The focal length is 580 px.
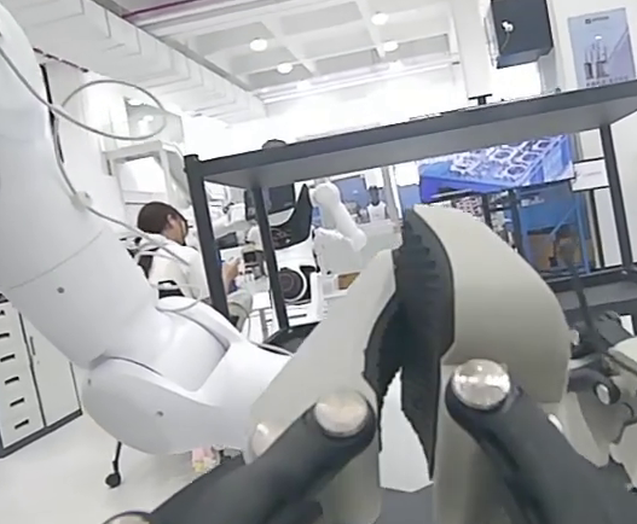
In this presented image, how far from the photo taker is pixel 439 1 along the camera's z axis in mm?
4775

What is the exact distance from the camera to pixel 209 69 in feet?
17.850

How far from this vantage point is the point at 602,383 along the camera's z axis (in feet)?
0.767

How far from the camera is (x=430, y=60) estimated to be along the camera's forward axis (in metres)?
5.094

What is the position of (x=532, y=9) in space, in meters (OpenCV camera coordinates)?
(0.952, -1.138, 2.502)

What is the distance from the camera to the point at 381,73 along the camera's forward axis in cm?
519.8

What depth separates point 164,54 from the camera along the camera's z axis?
4934 mm

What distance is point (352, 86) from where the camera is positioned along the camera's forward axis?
526.7cm

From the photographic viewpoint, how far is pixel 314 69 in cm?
533.1

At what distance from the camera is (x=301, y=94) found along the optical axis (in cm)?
537.9

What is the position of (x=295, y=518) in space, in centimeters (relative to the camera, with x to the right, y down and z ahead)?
(-0.3, 3.3, 7.9)

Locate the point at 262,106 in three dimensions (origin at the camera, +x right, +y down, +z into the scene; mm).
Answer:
(-539, -1358, 5460)
